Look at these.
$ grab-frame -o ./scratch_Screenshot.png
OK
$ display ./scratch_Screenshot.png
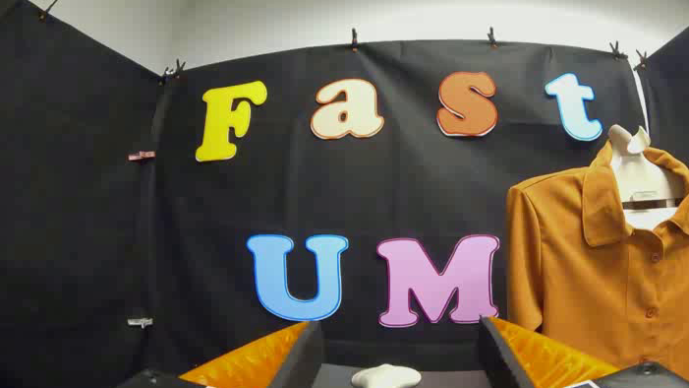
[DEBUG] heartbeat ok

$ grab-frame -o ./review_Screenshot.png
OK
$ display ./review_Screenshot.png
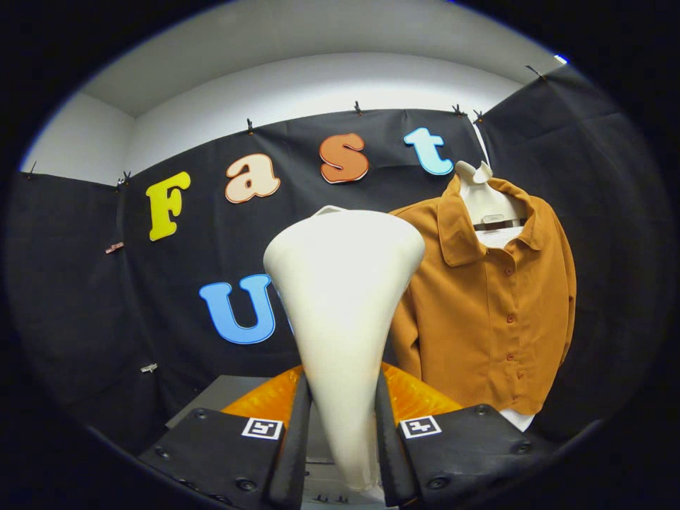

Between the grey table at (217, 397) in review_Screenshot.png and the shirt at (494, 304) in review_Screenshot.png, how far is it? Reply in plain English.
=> The shirt at (494, 304) in review_Screenshot.png and the grey table at (217, 397) in review_Screenshot.png are 69.2 cm apart.
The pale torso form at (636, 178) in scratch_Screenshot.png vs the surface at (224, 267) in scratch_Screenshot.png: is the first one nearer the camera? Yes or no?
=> yes
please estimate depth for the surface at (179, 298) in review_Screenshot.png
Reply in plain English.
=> The estimated depth of the surface at (179, 298) in review_Screenshot.png from the camera is 86.4 cm.
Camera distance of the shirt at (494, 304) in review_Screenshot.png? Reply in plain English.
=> The photo places the shirt at (494, 304) in review_Screenshot.png at a depth of 32.6 cm.
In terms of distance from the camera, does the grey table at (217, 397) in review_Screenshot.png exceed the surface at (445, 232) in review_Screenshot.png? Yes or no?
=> yes
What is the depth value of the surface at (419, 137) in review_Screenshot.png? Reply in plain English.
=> The depth at the surface at (419, 137) in review_Screenshot.png is 89.4 cm.
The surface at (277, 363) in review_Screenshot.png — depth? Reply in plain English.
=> The camera sees the surface at (277, 363) in review_Screenshot.png at a depth of 87.1 cm.
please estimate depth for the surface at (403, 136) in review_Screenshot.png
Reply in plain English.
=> Relative to the camera, the surface at (403, 136) in review_Screenshot.png sits at a depth of 89.7 cm.
